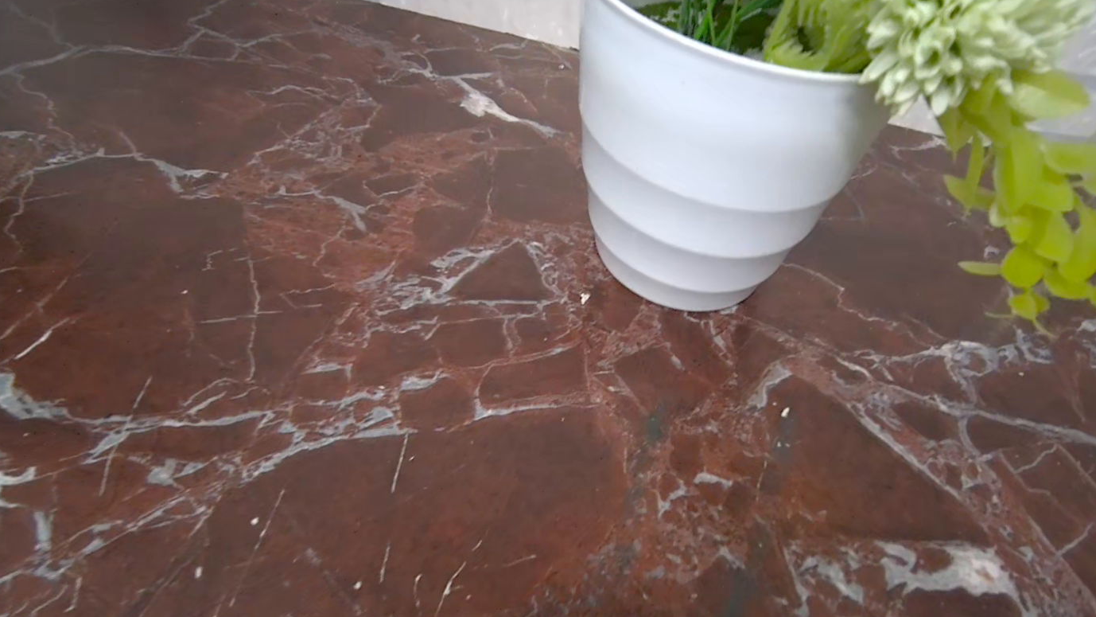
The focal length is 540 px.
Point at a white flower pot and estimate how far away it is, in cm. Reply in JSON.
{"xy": [726, 144], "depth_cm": 17.5}
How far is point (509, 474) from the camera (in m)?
0.195
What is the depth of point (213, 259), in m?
0.233
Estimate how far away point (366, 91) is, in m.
0.328
